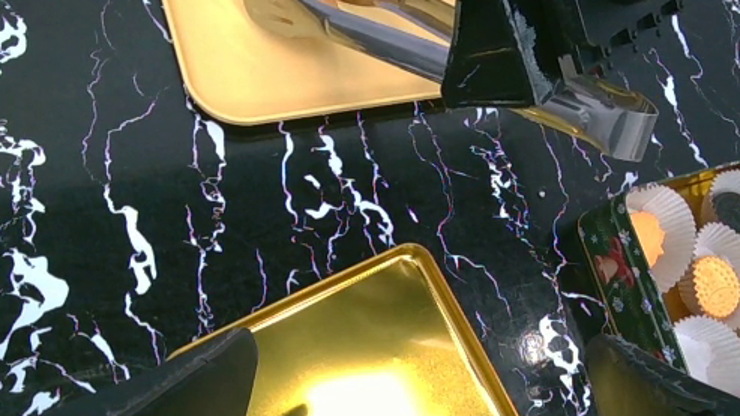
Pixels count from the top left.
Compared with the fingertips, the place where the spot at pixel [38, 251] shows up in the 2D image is higher.
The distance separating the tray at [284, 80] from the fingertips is 290 millimetres.
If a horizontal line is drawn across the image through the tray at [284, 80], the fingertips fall below it.
